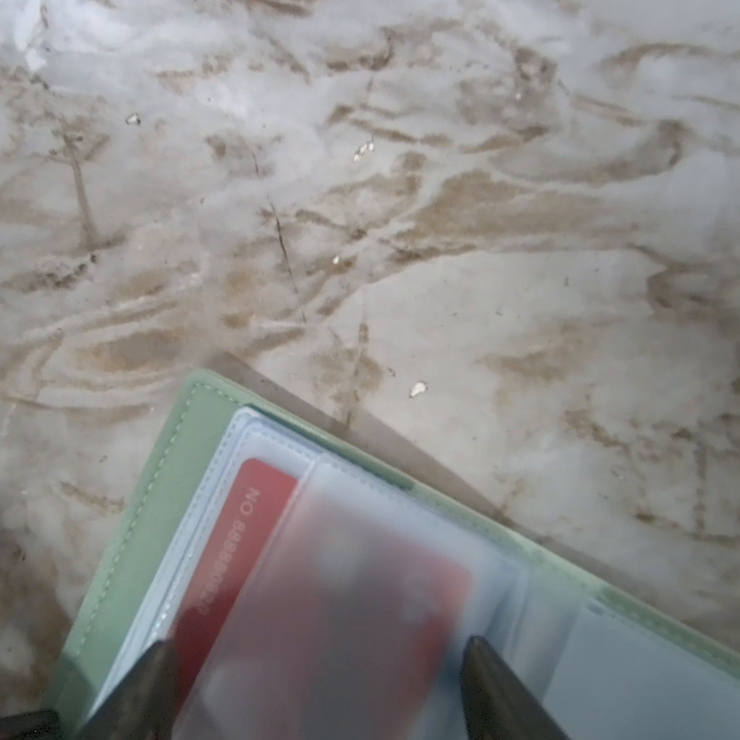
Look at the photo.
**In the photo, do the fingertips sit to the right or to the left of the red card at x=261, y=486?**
Right

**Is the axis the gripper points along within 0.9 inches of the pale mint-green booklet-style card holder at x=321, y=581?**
Yes

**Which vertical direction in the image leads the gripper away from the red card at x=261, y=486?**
Down

